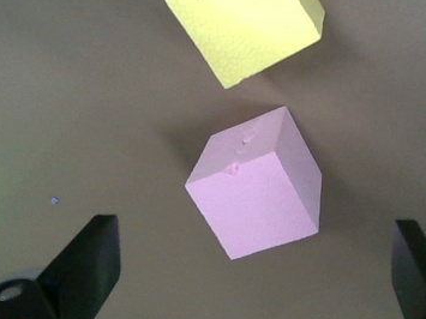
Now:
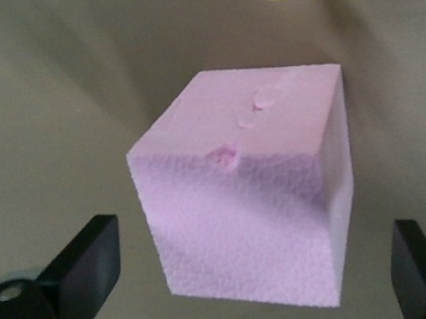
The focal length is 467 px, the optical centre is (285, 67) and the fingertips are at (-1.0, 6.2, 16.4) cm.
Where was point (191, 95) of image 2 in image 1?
[210, 147]
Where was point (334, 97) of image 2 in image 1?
[283, 122]
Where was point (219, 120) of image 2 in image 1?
[226, 154]
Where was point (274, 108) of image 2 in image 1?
[253, 139]
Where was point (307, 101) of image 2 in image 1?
[269, 129]
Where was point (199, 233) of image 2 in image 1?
[232, 216]
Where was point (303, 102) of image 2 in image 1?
[267, 131]
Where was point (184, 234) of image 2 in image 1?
[225, 219]
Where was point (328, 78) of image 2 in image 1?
[279, 114]
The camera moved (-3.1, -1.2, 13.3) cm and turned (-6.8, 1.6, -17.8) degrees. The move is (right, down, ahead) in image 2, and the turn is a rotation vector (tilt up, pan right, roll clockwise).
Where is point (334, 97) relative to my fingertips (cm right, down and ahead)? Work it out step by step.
In image 1: (283, 122)
Lens distortion: small
Corrected for the turn = (283, 122) rotated by (6.8, -1.6, 17.8) degrees = (262, 62)
Parallax in x = 262 - 334 = -72 px
Pixels from centre = 262 - 285 = -23 px
Depth = (focal length * move right - pixels from centre * move ahead) / parallax = (467 * (-3.1) - (-23) * 13.3) / (-72) = (-1447.7 - (-305.9)) / (-72) = -1141.8 / (-72) = 15.9 cm
Right of the camera = (x - centre x) * depth / focal length = (334 - 285) * 15.9 / 467 = 1.7 cm
Down from the camera = (y - centre y) * depth / focal length = (97 - 67) * 15.9 / 467 = 1.0 cm
From the fingertips = (right, down, depth) - fingertips = (1.7, 1.0, 15.9) - (-1.0, 6.2, 16.4) = (2.7, -5.2, -0.5) cm
Between the fingers? no
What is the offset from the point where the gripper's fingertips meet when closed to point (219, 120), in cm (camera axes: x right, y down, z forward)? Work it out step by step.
In image 1: (226, 154)
Lens distortion: small
Corrected for the turn = (226, 154) rotated by (6.8, -1.6, 17.8) degrees = (199, 75)
Parallax in y = 75 - 120 = -45 px
Pixels from centre = 75 - 67 = 8 px
Depth = (focal length * move down - pixels from centre * move ahead) / parallax = (467 * (-1.2) - 8 * 13.3) / (-45) = (-560.4 - 106.4) / (-45) = -666.8 / (-45) = 14.8 cm
Right of the camera = (x - centre x) * depth / focal length = (219 - 285) * 14.8 / 467 = -2.1 cm
Down from the camera = (y - centre y) * depth / focal length = (120 - 67) * 14.8 / 467 = 1.7 cm
From the fingertips = (right, down, depth) - fingertips = (-2.1, 1.7, 14.8) - (-1.0, 6.2, 16.4) = (-1.1, -4.5, -1.6) cm
Between the fingers? no
